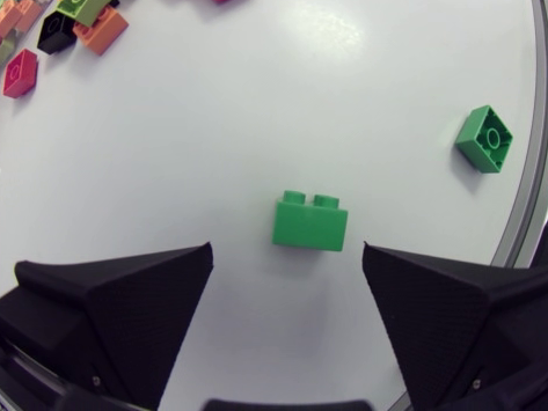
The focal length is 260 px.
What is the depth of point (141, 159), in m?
0.139
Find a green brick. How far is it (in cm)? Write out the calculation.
Position in the image: (309, 220)
Opposite edges: (275, 216), (345, 226)
Span in pixels = √((345 - 275)² + (226 - 216)²) = 71 px
True span ≈ 3.1 cm
Distance from the camera = focal length · true span / span in pixels = 260 · 3.1 / 71 = 11.4 cm
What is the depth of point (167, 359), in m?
0.064
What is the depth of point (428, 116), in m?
0.147
